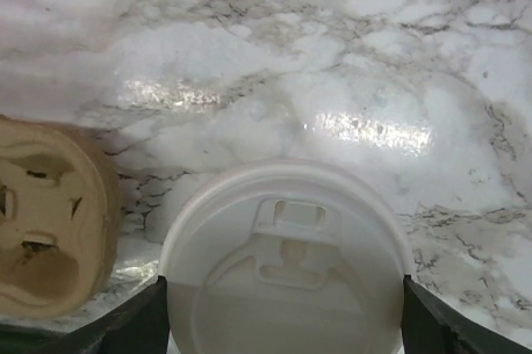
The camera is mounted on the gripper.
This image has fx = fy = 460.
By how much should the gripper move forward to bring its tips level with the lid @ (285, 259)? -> about 0.5 centimeters
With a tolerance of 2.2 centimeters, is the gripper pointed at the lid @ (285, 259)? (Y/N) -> Y
